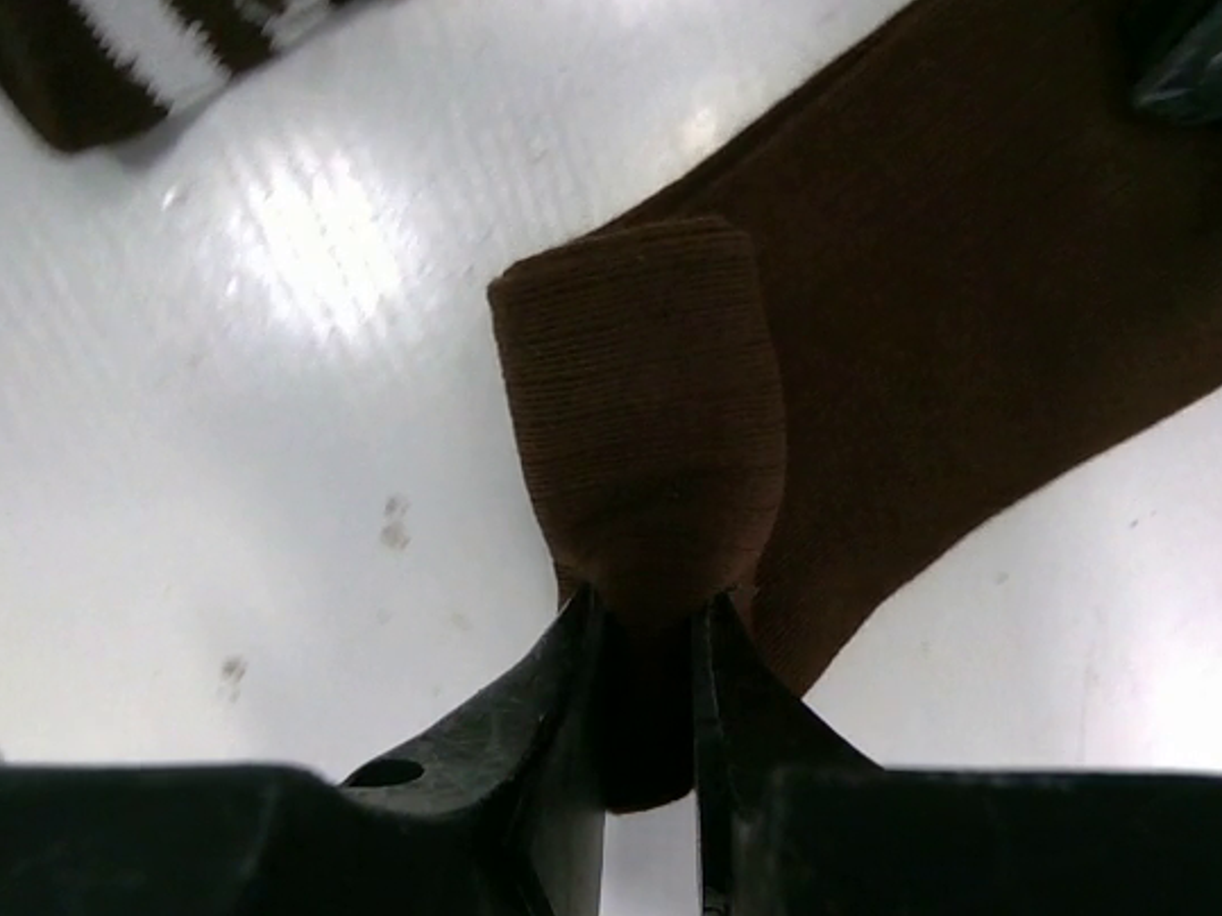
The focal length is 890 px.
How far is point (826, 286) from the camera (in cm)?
15.3
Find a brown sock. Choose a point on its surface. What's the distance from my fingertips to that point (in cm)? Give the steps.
Where the fingertips would meet: pixel (653, 605), depth: about 14.9 cm
Brown sock: pixel (1012, 270), depth: about 15.5 cm
Ahead = object depth - fingertip depth = 15.5 - 14.9 = 0.6 cm
Right of the fingertips: about 6.2 cm
Down from the fingertips: about -5.7 cm
Distance = sqrt(ahead^2 + right^2 + down^2) = sqrt(0.6^2 + 6.2^2 + (-5.7)^2) = 8.4 cm
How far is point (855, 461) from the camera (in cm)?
15.9
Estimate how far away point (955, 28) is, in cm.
14.3
